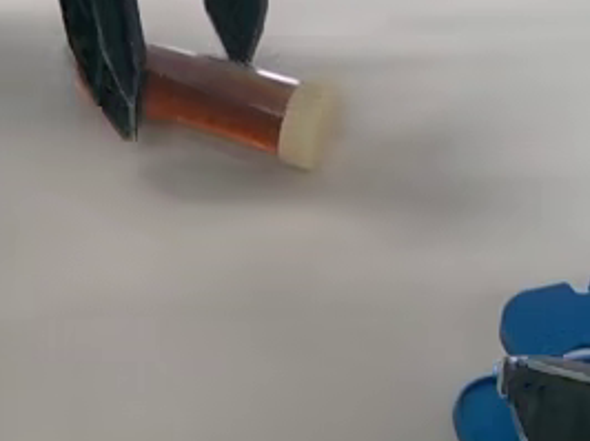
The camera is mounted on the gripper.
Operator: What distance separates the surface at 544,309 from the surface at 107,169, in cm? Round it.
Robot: 16
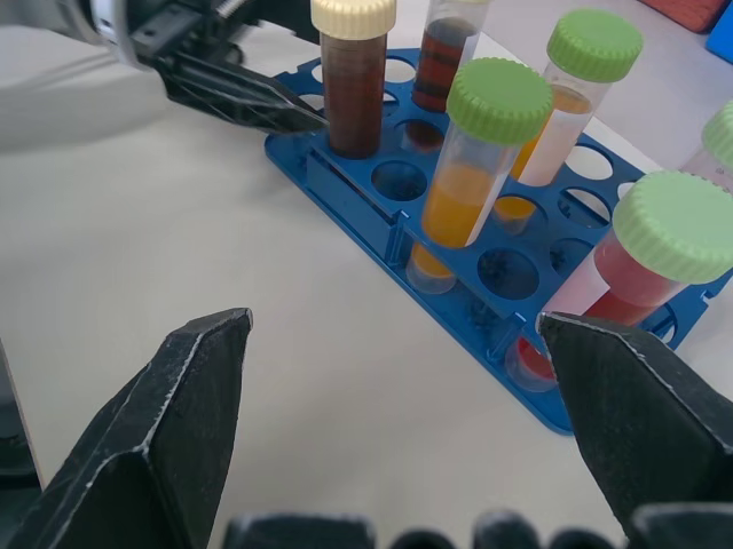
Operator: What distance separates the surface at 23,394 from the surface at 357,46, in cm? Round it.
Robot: 21
